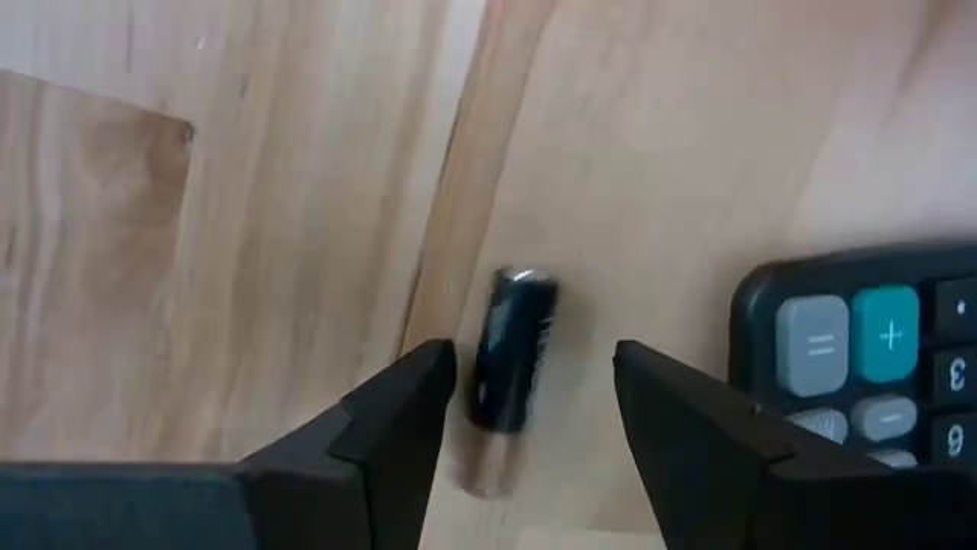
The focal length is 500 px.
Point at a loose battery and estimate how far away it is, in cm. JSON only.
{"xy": [512, 350], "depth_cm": 10.2}
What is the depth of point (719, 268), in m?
0.116
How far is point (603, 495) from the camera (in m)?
0.126
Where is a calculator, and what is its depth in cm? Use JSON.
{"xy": [863, 352], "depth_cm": 11.1}
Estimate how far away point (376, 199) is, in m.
0.092
